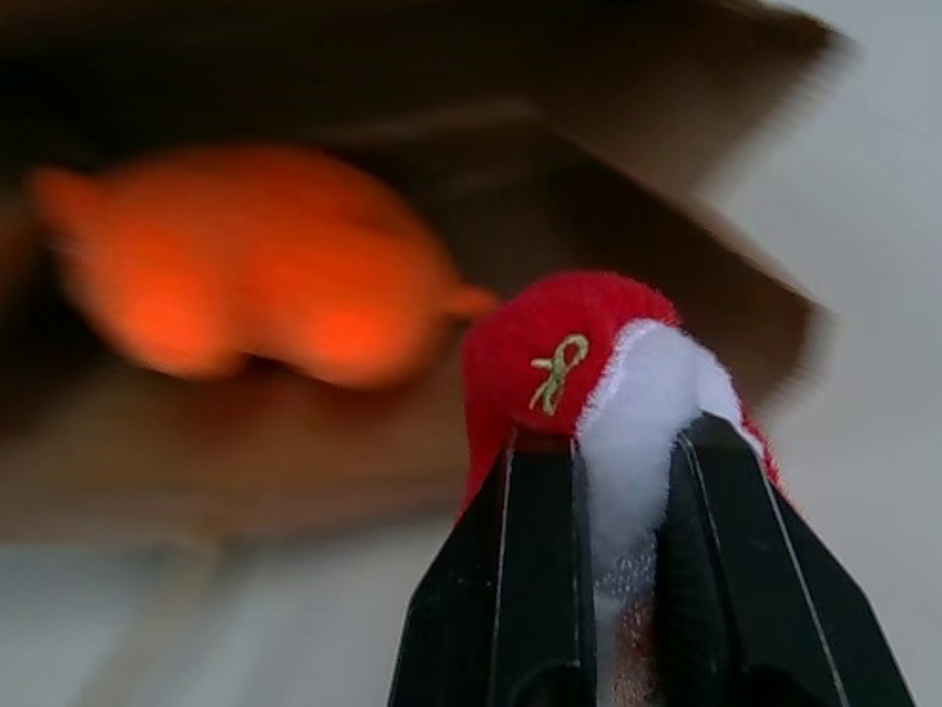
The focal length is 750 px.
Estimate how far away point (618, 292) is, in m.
0.089
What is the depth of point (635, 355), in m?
0.081
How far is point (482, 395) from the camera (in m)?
0.093
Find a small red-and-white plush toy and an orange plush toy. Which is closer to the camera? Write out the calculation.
Small red-and-white plush toy: pixel (590, 359), depth ≈ 8.2 cm
Orange plush toy: pixel (215, 254), depth ≈ 17.2 cm
Comparison: 8.2 < 17.2
Closer to the camera: small red-and-white plush toy
